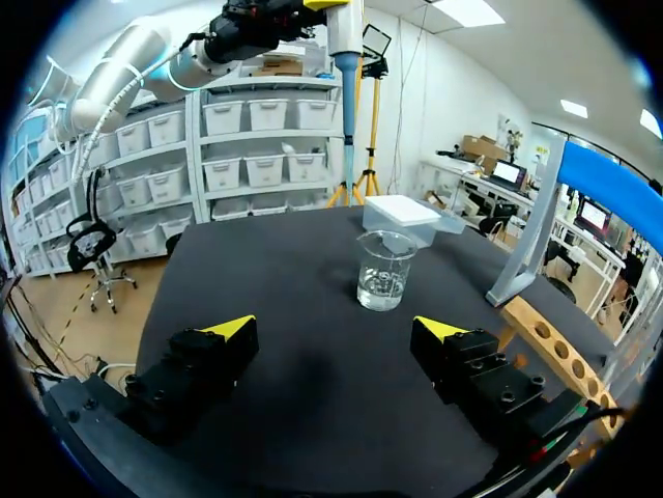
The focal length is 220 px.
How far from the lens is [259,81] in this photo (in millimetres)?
1147

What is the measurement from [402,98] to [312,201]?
1619 millimetres

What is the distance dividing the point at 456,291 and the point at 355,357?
191 mm

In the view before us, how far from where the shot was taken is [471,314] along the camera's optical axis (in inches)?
9.63

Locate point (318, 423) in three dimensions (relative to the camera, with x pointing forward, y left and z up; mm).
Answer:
(133, 14, -149)

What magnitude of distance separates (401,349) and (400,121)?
8.330ft

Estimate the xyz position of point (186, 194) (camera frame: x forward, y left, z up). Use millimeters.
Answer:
(1347, 1122, 359)

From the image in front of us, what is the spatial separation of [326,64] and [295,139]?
2.873 ft

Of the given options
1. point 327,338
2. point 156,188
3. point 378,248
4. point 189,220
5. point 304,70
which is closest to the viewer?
point 327,338

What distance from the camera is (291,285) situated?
0.954 feet

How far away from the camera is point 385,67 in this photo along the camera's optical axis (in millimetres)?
1348

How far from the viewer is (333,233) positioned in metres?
0.430

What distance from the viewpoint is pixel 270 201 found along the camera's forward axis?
1.892 m

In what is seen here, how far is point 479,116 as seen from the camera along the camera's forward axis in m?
2.556

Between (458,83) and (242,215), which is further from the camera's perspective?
(458,83)

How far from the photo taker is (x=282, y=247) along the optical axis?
377 mm

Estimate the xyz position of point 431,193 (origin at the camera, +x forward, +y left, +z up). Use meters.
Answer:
(2.190, -1.043, 0.531)

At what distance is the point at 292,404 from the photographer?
148 millimetres

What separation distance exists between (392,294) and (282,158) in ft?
4.741

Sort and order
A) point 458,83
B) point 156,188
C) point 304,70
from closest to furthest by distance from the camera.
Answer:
1. point 156,188
2. point 304,70
3. point 458,83

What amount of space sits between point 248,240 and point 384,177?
7.493 ft

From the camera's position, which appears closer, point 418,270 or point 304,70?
point 418,270

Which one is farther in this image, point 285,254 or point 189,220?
point 189,220
